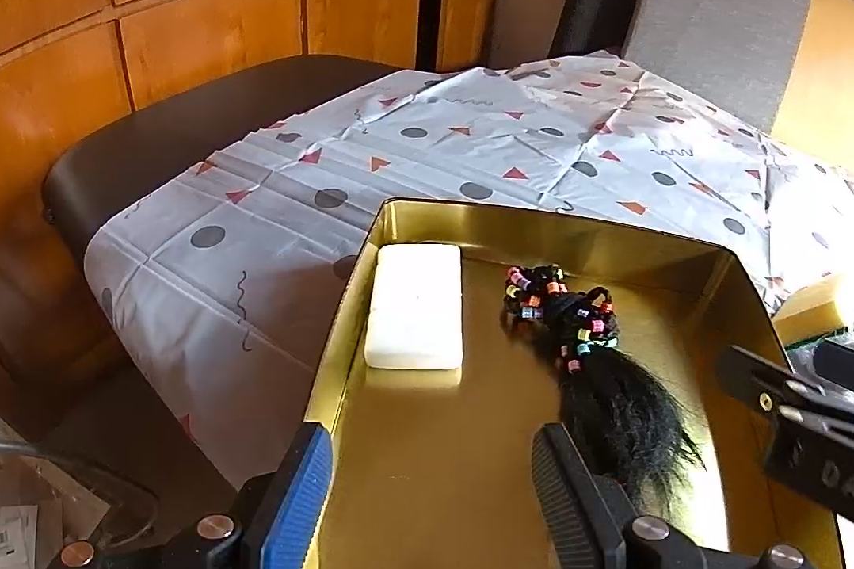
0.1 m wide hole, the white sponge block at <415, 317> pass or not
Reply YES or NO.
YES

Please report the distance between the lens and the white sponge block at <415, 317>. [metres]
About 0.299 m

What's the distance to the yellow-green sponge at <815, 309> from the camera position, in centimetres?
About 28.1 cm

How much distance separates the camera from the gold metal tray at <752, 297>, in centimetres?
About 29.5 cm

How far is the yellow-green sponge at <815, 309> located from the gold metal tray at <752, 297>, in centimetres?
About 5.9 cm

